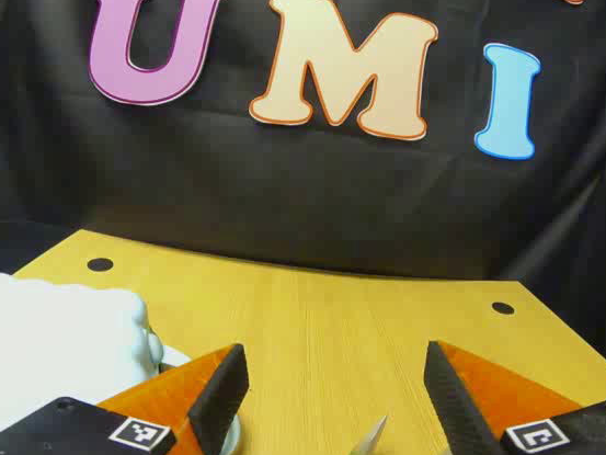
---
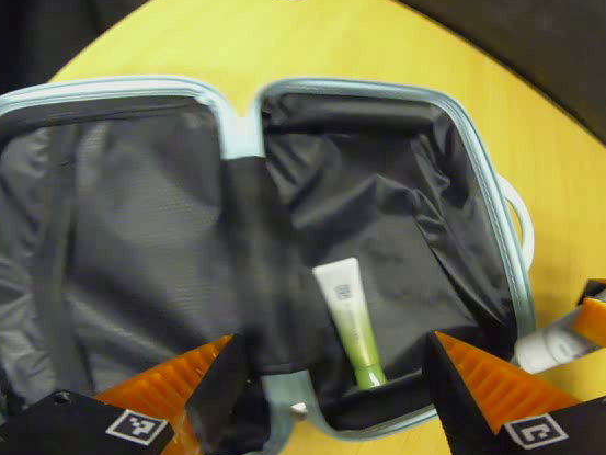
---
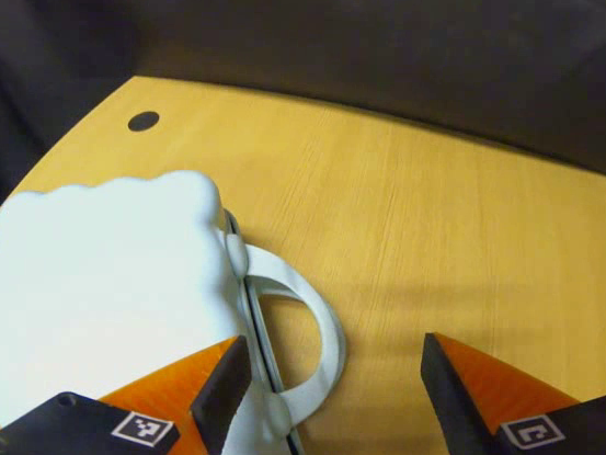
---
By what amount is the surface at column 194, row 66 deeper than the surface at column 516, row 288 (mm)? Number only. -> 176
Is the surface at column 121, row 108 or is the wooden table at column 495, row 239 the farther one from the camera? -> surface at column 121, row 108
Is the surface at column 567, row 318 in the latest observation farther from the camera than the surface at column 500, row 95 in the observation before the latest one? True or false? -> false
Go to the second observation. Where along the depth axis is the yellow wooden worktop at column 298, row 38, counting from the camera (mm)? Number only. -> 385
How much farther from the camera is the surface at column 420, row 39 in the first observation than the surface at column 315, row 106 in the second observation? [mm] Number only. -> 272
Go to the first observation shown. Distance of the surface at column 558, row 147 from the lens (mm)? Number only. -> 631
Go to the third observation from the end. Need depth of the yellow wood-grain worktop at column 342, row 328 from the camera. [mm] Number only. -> 593
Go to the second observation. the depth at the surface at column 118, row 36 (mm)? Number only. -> 316
